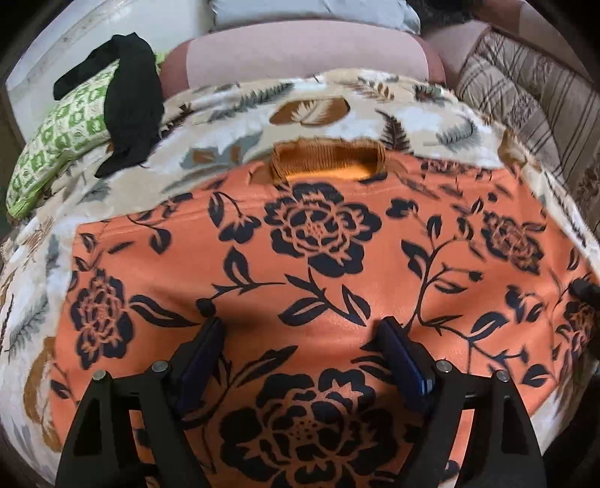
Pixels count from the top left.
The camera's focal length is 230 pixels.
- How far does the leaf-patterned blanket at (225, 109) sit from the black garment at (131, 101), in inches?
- 7.9 inches
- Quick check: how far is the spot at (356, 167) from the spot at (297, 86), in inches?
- 12.3 inches
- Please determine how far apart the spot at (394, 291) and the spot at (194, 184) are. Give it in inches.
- 8.9 inches
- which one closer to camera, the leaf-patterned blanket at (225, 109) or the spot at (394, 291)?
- the spot at (394, 291)
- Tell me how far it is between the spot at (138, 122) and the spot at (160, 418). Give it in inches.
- 18.4 inches
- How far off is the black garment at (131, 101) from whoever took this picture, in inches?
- 10.9 inches
